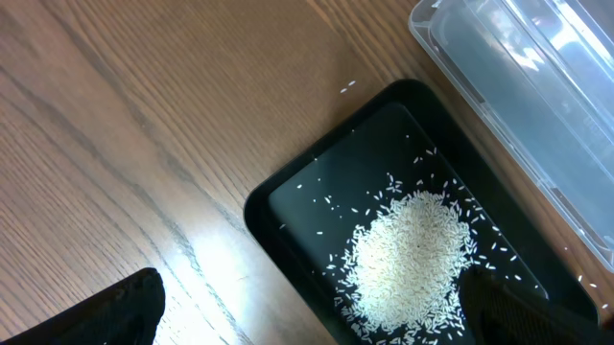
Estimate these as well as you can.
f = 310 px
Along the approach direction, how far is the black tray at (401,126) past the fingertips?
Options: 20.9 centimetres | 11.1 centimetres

20.9 centimetres

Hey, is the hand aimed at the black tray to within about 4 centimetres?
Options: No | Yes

No

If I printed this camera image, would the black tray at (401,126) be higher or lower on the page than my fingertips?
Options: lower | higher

higher

